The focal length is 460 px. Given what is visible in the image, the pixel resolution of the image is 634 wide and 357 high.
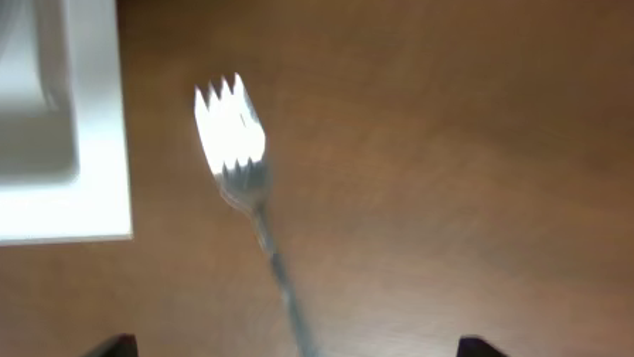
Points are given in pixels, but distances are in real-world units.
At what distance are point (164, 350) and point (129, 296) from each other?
0.032 metres

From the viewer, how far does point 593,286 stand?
0.836 ft

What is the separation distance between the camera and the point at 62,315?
21.4 cm

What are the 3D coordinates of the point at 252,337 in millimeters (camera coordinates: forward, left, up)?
(229, 33, -81)

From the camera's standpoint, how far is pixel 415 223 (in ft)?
0.779

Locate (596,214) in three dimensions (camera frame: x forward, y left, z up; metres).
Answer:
(0.252, -0.149, -0.019)

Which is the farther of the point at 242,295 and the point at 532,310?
the point at 532,310

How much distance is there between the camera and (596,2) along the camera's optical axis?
24.4cm

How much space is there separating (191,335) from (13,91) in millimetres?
143

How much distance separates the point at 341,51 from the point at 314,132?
0.135 ft

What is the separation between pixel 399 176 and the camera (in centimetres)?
23.4

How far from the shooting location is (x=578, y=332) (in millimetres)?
255

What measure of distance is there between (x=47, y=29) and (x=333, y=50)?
0.132 m

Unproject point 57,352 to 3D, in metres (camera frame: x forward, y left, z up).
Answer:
(0.215, 0.128, -0.085)

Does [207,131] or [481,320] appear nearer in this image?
[207,131]

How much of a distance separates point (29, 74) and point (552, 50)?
0.256 meters

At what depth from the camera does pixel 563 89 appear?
24.4 cm

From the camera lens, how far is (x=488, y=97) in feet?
0.783

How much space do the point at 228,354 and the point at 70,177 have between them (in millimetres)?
119

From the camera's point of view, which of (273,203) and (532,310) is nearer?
(273,203)

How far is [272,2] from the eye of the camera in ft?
0.721
